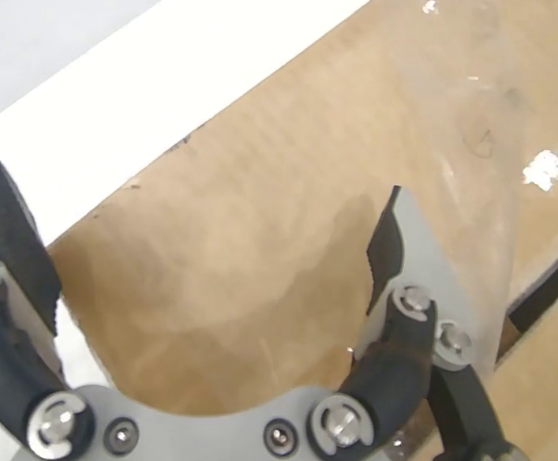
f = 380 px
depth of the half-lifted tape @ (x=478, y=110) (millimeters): 153
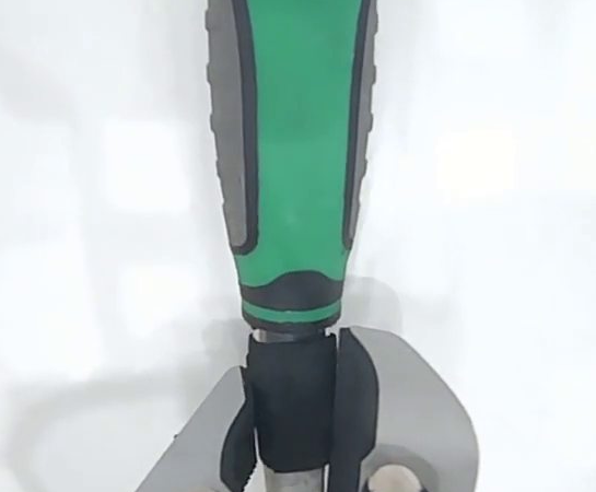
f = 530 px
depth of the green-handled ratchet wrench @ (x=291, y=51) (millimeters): 76
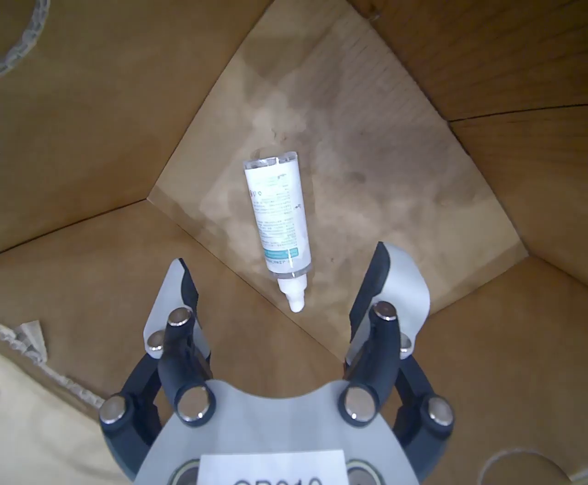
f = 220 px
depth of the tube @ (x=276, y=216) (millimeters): 164
